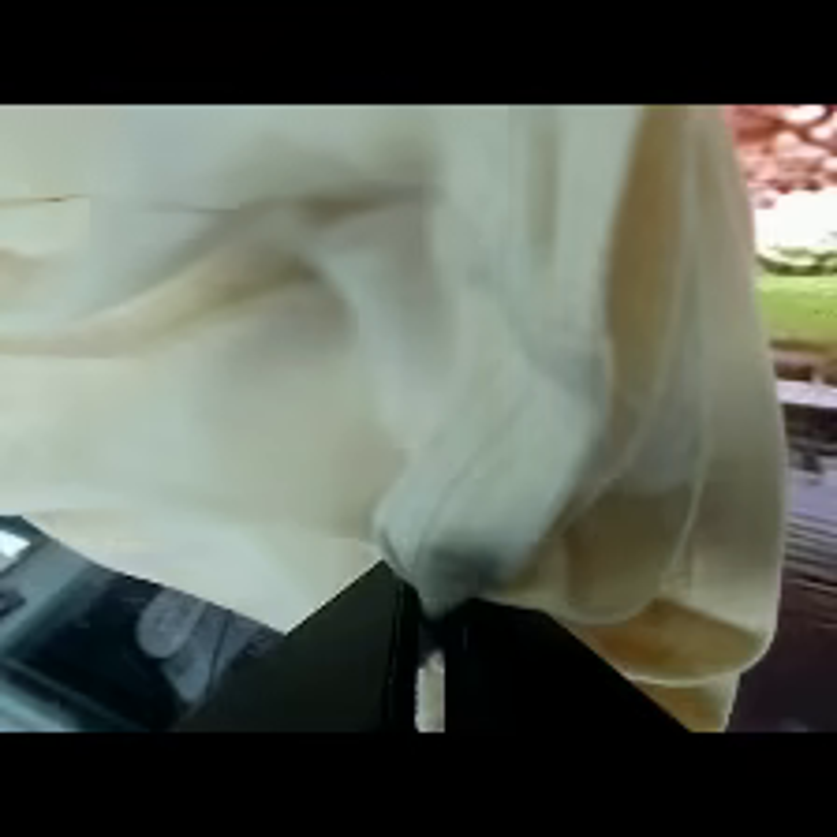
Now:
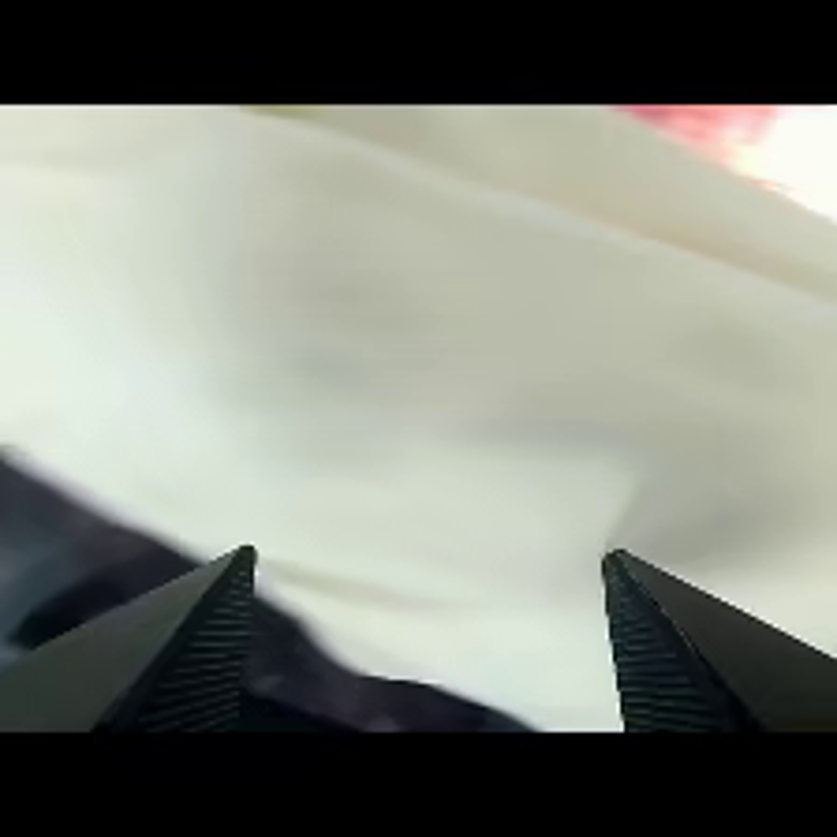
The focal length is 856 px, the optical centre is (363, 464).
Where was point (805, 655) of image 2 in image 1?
on the gripper
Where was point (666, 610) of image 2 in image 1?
on the gripper
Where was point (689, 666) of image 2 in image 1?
on the gripper
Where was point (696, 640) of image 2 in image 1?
on the gripper
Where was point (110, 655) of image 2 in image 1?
on the gripper
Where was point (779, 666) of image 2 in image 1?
on the gripper
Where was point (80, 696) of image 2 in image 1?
on the gripper
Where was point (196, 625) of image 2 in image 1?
on the gripper
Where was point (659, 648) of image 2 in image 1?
on the gripper
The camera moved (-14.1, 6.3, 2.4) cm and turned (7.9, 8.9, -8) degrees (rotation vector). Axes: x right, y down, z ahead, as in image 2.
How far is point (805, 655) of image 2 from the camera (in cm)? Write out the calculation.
Same point in image 1: it moves with the camera, so can't triangulate
Depth ≈ 12.5 cm
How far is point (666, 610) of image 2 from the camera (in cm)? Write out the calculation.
Same point in image 1: it moves with the camera, so can't triangulate
Depth ≈ 14.6 cm
